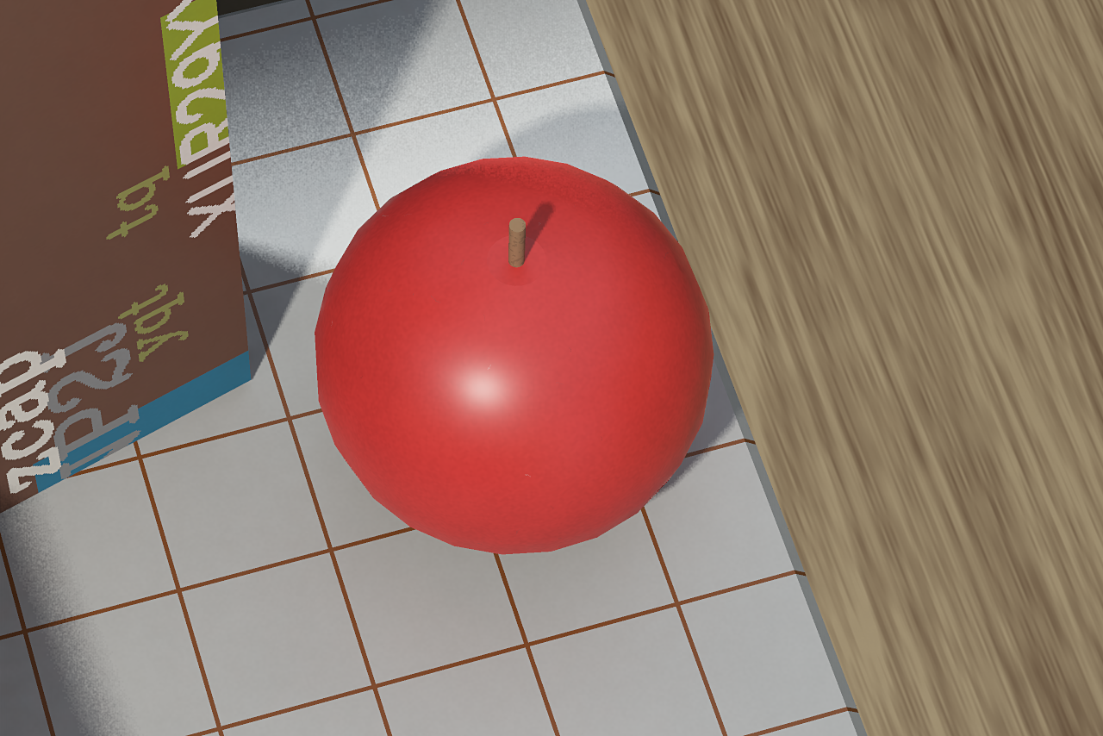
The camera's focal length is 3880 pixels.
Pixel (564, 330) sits 23.0 in from the camera.
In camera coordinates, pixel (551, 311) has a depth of 23.0 in.
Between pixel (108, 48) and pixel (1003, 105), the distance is 47.6 in.
